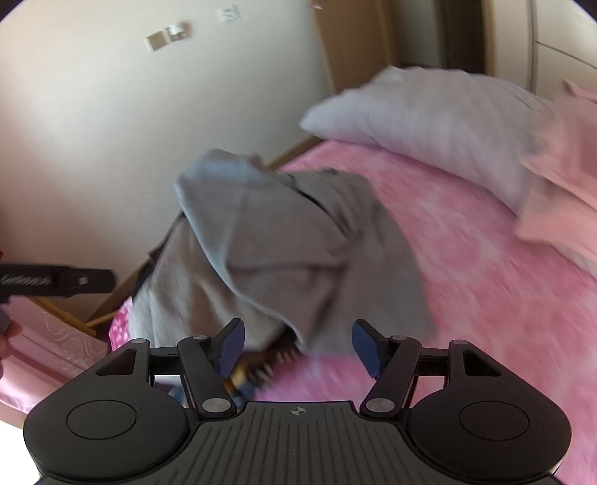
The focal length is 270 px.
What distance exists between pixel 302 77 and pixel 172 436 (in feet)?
5.49

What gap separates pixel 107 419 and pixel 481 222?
626 mm

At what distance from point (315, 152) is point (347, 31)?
1163 millimetres

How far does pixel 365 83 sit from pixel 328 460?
6.221ft

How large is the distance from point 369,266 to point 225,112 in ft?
3.80

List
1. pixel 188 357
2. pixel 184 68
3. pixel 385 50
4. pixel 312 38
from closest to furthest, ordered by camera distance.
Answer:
pixel 188 357 → pixel 184 68 → pixel 312 38 → pixel 385 50

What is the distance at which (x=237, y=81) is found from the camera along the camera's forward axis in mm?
1167

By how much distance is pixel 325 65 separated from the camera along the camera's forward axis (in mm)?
1311

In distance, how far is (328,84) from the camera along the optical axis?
1.45 metres

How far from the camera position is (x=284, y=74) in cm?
127.3

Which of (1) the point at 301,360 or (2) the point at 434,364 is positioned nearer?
(2) the point at 434,364

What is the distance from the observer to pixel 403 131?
0.53 meters

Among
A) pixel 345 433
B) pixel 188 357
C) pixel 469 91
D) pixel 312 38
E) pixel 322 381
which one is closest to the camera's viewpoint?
pixel 345 433

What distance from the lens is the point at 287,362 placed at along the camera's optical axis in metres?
0.41

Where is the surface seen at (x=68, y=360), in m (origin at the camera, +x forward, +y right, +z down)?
(0.851, -0.990, 0.446)

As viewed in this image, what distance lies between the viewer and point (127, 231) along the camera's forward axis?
1228 millimetres

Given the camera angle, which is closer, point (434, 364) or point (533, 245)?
point (434, 364)

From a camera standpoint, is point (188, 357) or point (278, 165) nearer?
point (188, 357)

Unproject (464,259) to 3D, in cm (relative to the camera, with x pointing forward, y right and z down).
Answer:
(45.7, 31.5, 0.2)

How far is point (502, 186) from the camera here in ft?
1.32

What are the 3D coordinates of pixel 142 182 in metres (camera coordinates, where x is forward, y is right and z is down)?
(1.161, -0.737, -0.364)

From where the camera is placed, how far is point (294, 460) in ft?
0.14

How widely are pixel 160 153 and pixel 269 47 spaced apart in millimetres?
779
